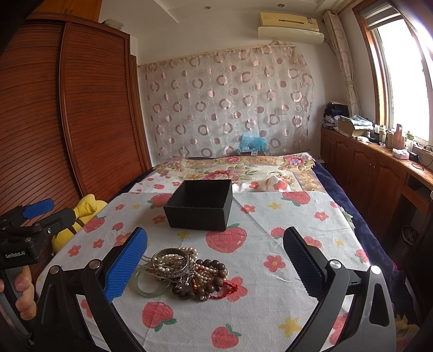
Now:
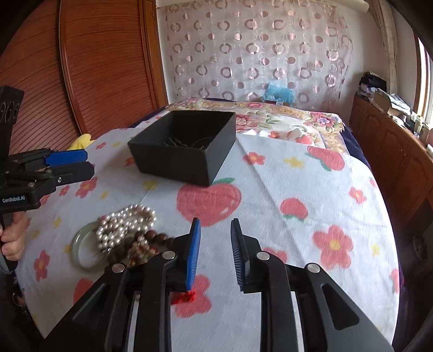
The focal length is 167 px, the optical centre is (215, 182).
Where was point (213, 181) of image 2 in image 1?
[227, 227]
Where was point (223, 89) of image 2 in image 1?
[202, 146]
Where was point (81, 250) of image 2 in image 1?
[140, 283]
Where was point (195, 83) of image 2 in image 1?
[175, 142]
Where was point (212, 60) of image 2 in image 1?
[189, 119]
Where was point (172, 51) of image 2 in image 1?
[153, 111]
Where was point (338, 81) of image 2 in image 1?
[304, 119]
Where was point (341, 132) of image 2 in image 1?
[313, 167]
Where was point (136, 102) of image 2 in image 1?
[127, 164]
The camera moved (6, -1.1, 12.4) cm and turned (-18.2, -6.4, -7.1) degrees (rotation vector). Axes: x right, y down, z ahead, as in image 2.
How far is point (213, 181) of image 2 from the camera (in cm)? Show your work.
Same point in image 1: (227, 227)
Lens distortion: small
With the camera's turn undone = (227, 227) rotated by (18.2, 6.4, 7.1) degrees = (243, 175)
Parallax in x = 243 - 213 = 30 px
Pixels from centre = 243 - 215 = 28 px
Depth = (focal length * move right - pixels from centre * move ahead) / parallax = (167 * 6 - 28 * 12.4) / 30 = (1002 - 347.2) / 30 = 654.8 / 30 = 21.8 cm
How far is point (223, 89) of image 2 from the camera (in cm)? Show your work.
Same point in image 1: (202, 146)
Lens distortion: too large to triangulate
Depth by eye: about 187.1 cm
